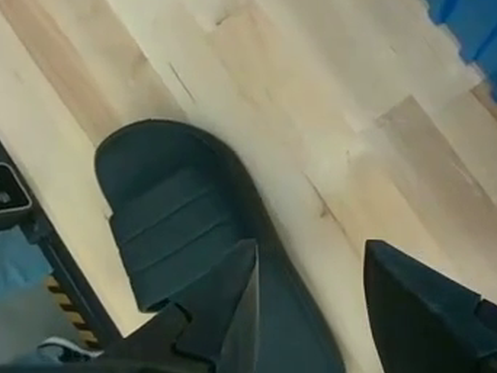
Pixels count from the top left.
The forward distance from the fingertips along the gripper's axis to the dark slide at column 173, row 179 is 18.0 cm.
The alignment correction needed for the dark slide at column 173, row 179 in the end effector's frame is 7.6 cm left and 4.8 cm down.
